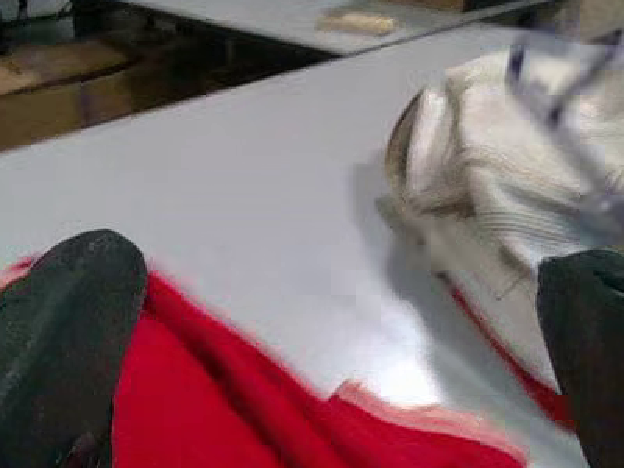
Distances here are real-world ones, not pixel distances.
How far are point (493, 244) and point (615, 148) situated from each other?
3.50 inches

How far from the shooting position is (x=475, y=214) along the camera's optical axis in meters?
0.389

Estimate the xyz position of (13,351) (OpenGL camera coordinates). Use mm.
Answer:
(-31, -12, -64)

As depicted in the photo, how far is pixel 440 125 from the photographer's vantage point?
0.457 meters

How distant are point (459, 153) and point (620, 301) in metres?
0.318

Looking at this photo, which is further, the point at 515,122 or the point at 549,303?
the point at 515,122

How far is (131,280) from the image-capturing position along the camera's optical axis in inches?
3.79

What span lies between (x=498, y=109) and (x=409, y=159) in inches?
2.71

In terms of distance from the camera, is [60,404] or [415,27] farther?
[415,27]

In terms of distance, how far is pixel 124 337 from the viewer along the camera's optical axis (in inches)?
3.61

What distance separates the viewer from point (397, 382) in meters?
0.343

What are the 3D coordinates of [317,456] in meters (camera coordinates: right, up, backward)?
(0.001, -0.064, -0.183)

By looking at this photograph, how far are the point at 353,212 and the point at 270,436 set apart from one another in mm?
313

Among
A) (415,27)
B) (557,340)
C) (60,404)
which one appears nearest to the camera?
(60,404)

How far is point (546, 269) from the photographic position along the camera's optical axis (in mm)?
100

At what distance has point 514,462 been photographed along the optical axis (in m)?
0.282

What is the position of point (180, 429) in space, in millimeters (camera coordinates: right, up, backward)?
(-37, -55, -178)

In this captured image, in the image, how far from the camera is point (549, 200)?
34.9cm

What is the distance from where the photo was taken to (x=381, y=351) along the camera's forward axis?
14.24 inches

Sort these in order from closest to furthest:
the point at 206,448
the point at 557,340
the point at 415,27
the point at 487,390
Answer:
1. the point at 557,340
2. the point at 206,448
3. the point at 487,390
4. the point at 415,27

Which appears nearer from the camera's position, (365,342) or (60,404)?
(60,404)

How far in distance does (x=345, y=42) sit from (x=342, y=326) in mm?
611
